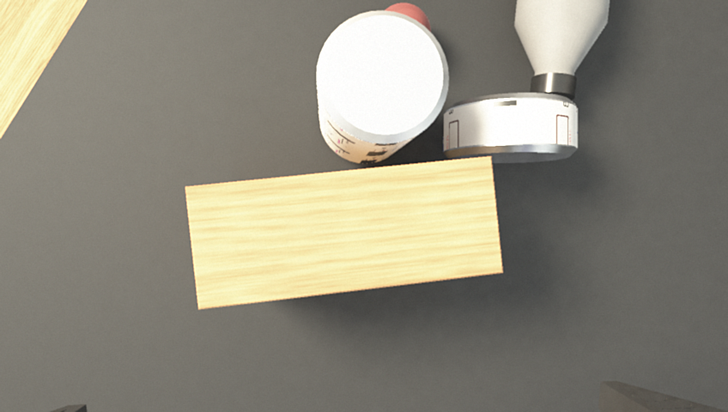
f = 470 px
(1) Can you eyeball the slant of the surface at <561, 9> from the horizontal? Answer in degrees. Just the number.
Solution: 34
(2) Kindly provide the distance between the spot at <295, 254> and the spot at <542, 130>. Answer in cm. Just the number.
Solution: 16
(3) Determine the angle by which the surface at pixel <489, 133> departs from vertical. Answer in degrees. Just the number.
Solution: 56
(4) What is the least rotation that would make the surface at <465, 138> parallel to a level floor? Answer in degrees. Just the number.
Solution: 57
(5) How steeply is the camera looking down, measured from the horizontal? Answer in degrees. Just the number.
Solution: 85
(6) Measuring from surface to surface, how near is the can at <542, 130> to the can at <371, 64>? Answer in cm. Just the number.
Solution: 2
